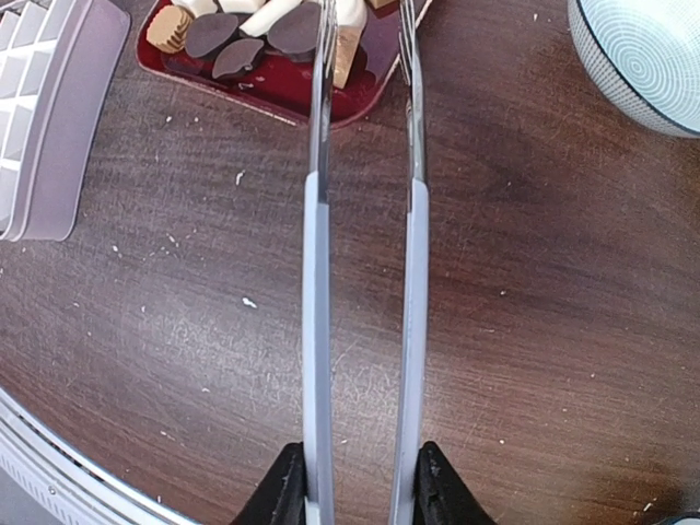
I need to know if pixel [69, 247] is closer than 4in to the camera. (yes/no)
no
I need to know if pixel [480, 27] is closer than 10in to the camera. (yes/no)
yes
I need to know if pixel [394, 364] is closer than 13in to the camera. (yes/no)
yes
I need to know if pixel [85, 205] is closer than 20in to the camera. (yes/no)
yes
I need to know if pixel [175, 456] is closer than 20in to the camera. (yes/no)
yes
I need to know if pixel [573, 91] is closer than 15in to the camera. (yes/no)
yes
